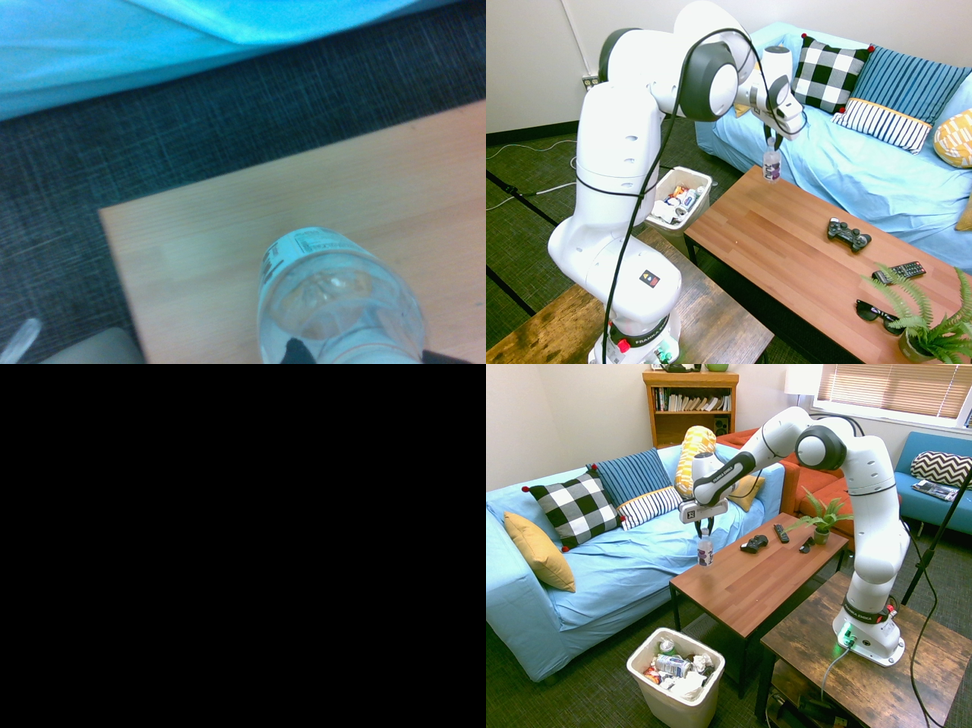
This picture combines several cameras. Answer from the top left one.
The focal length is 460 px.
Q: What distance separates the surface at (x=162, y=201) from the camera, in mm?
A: Relative to the camera, the surface at (x=162, y=201) sits at a depth of 354 mm.
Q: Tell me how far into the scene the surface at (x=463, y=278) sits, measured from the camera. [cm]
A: The range from the camera to the surface at (x=463, y=278) is 35.1 cm.
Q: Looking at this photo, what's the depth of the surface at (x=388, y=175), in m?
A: Relative to the camera, the surface at (x=388, y=175) sits at a depth of 0.353 m.
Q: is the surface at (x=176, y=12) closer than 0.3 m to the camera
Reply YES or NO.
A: NO.
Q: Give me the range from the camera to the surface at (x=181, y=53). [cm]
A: The camera is separated from the surface at (x=181, y=53) by 53.9 cm.
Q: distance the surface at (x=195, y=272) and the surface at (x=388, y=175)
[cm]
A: The real-world distance between the surface at (x=195, y=272) and the surface at (x=388, y=175) is approximately 16.6 cm.
